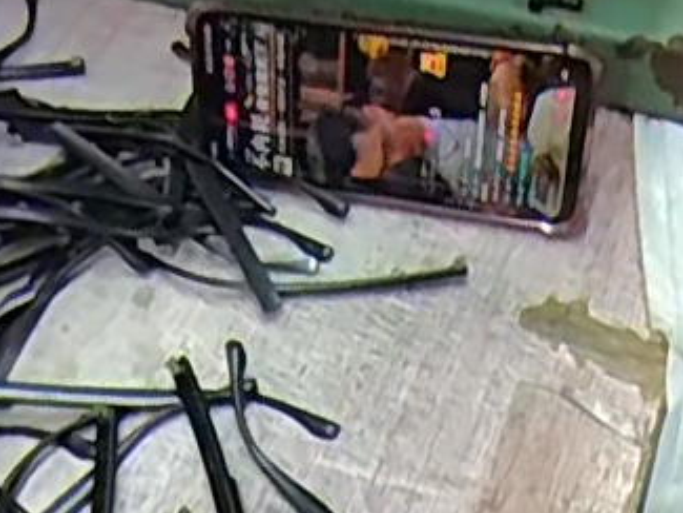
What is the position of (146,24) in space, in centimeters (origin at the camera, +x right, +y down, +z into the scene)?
(-9.7, -11.6, 59.6)

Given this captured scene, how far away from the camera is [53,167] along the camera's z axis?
52.9 centimetres

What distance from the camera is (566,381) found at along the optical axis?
434 millimetres

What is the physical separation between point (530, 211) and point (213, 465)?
0.541 feet

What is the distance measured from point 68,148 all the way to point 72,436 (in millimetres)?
147

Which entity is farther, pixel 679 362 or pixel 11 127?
pixel 11 127

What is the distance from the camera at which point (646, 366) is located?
1.431 ft

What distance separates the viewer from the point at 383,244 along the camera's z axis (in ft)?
1.599

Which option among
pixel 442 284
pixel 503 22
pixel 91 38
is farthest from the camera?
pixel 91 38

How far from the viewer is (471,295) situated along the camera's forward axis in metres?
0.464

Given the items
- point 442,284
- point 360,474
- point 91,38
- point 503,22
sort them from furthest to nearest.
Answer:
1. point 91,38
2. point 503,22
3. point 442,284
4. point 360,474

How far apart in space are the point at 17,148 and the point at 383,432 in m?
0.227

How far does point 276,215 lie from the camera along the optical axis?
496mm

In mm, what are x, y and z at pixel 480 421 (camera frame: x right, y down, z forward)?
(50, 60, 426)

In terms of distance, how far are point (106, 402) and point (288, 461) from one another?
71mm

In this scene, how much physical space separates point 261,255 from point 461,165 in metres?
0.089

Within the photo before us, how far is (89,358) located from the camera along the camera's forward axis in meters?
0.461

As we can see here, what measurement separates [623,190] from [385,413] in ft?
0.476

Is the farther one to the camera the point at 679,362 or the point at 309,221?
the point at 309,221

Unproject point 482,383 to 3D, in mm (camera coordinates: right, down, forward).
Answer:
(52, 47, 437)

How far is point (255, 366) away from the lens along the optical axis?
45.1 cm

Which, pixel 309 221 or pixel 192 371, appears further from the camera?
pixel 309 221

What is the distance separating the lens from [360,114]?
1.567 ft
